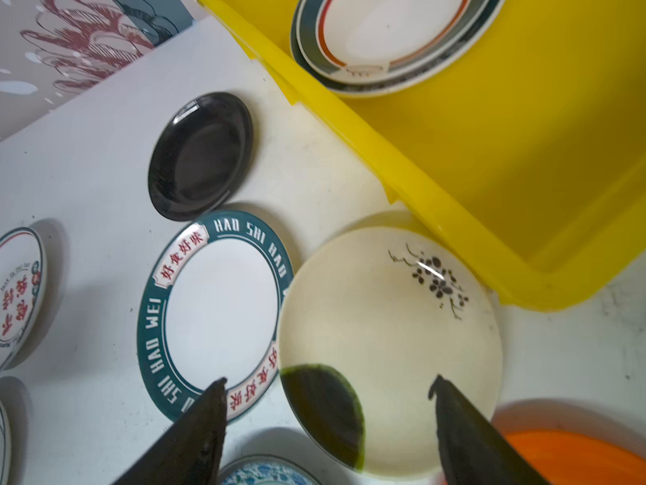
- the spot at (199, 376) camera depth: 0.257 m.
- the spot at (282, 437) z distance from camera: 0.220 m.
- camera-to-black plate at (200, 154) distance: 0.329 m.
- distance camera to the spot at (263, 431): 0.227 m.
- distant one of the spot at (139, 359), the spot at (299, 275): The spot at (139, 359).
